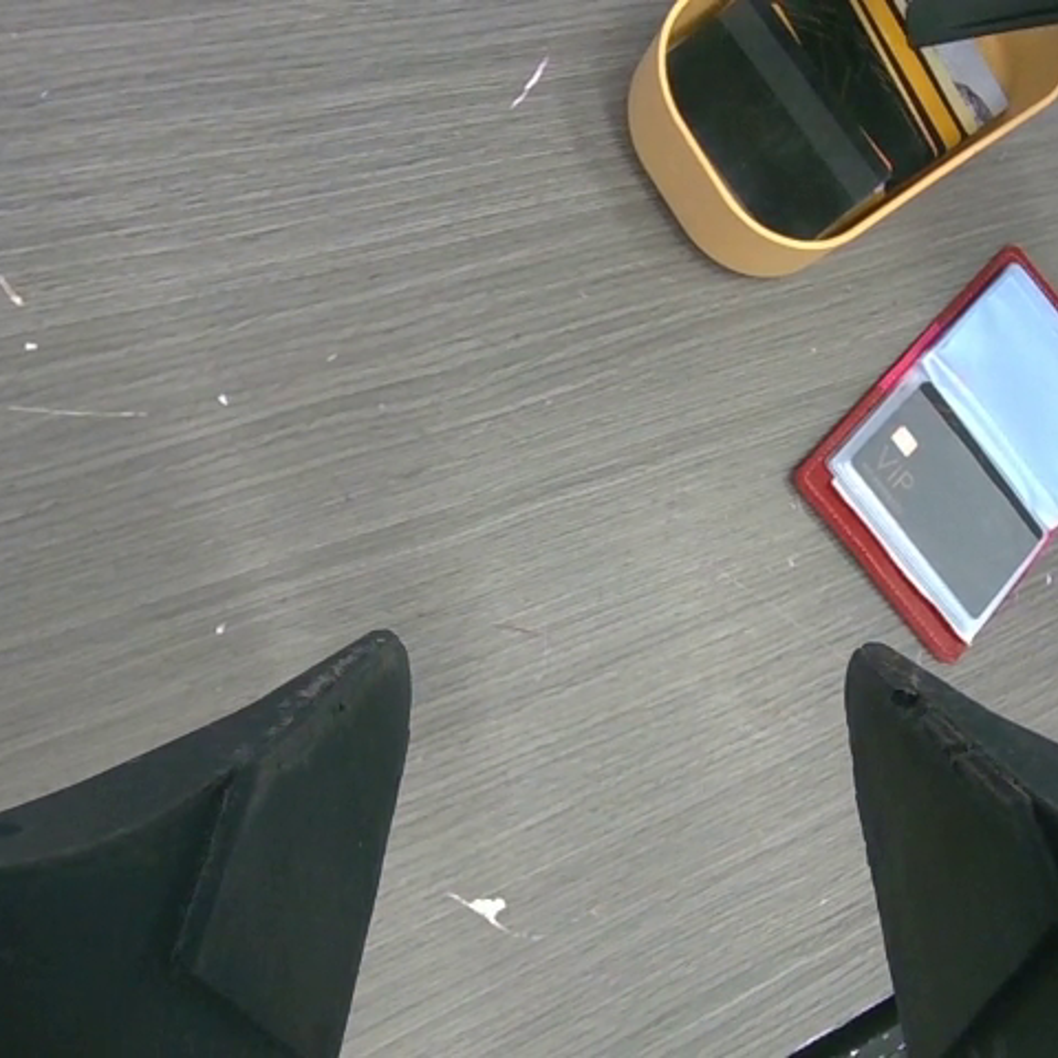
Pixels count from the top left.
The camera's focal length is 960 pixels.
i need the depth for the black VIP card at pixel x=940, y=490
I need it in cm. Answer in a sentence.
Looking through the camera, the black VIP card at pixel x=940, y=490 is about 38.3 centimeters away.
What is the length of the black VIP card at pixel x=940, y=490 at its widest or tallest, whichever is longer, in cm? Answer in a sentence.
A ruler laid along the black VIP card at pixel x=940, y=490 would read about 8.5 centimeters.
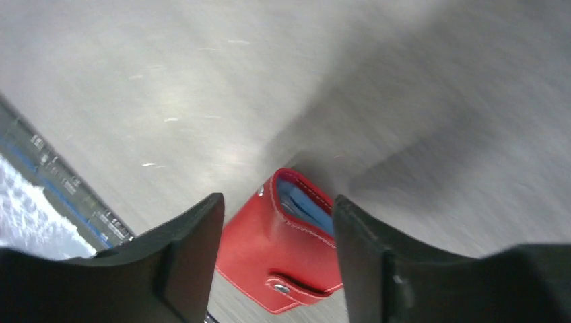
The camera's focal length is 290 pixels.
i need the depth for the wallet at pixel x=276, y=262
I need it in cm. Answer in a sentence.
Looking through the camera, the wallet at pixel x=276, y=262 is about 16.6 centimeters away.
